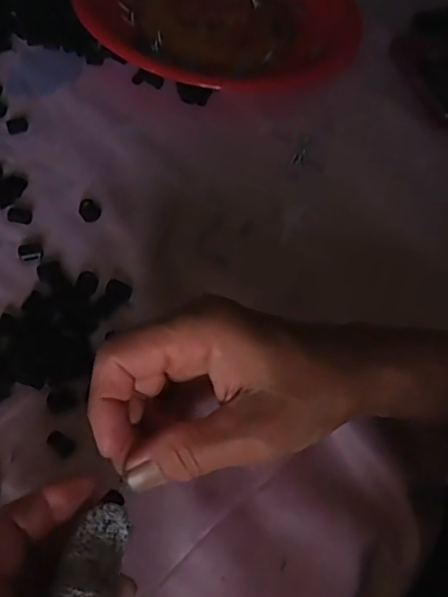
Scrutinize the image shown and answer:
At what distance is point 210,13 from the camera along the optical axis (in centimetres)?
54.0

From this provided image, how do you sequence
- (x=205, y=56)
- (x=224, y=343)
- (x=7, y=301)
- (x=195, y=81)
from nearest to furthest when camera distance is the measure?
(x=224, y=343) < (x=7, y=301) < (x=195, y=81) < (x=205, y=56)

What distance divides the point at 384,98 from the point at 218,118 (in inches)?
5.49

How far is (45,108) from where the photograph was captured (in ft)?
1.509

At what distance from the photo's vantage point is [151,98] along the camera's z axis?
0.478m

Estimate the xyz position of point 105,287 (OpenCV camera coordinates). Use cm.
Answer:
(-7.5, -0.7, 35.9)

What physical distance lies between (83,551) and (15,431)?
10.5 centimetres

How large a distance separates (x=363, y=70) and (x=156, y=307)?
0.956 ft

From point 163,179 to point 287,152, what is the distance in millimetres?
109

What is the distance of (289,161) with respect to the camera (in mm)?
463

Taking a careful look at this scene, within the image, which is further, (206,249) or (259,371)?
(206,249)

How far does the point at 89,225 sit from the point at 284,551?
24.3 cm

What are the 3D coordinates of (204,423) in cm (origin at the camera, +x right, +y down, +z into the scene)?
(-0.8, 5.3, 24.1)

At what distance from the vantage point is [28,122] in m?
0.447

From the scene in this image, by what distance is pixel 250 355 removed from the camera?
0.240 meters

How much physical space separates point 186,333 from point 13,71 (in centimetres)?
35.6

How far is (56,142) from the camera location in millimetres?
441

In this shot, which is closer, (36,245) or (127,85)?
(36,245)

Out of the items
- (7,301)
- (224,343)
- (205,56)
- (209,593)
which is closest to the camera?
(224,343)

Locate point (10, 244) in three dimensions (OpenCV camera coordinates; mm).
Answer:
(-142, -36, 376)

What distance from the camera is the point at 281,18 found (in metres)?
0.575

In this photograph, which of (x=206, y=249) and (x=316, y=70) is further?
(x=316, y=70)

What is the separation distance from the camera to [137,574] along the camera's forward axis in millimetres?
272
